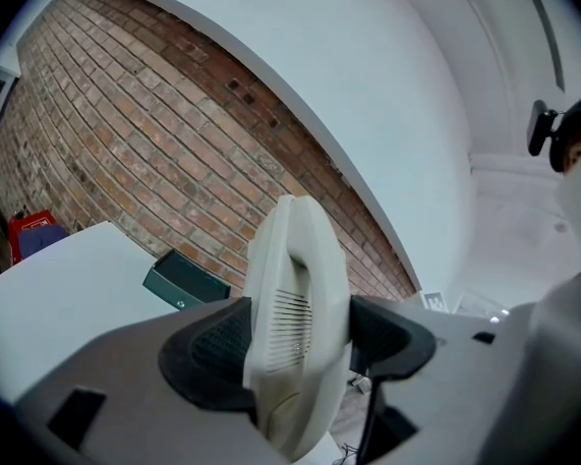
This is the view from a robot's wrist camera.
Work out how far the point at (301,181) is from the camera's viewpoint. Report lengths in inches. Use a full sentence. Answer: In camera coordinates, the point at (301,181) has a depth of 22.0 in.
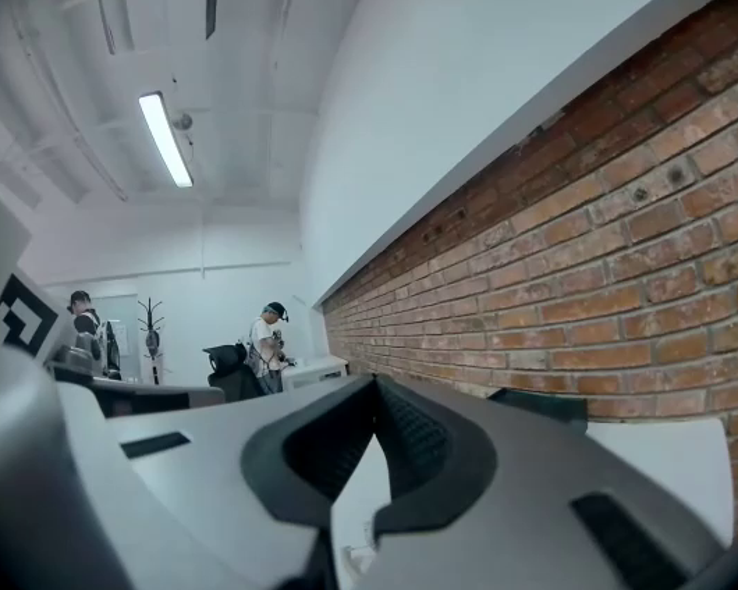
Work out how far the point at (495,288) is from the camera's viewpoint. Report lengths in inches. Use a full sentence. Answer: In camera coordinates, the point at (495,288) has a depth of 21.8 in.
